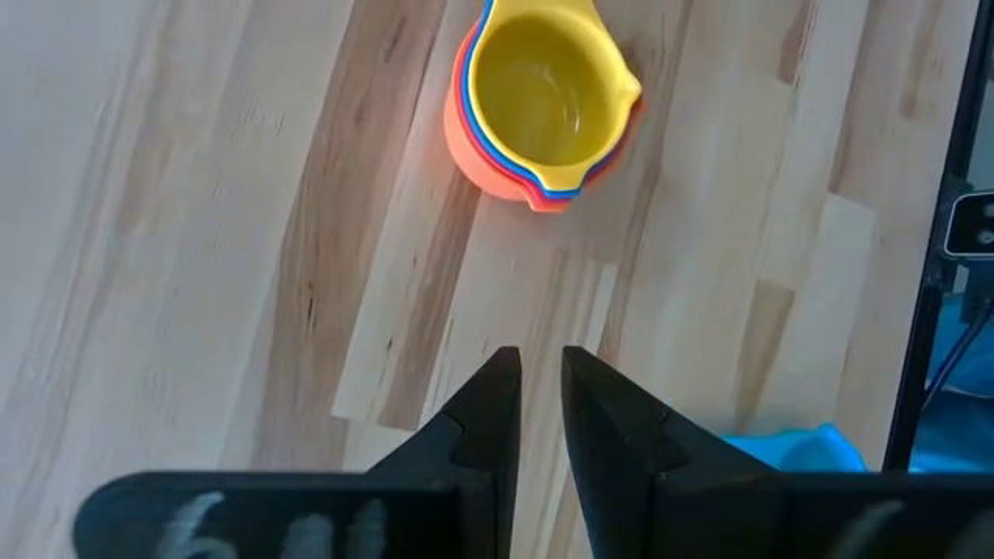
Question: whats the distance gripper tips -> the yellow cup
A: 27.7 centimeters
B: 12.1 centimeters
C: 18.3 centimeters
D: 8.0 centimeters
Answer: C: 18.3 centimeters

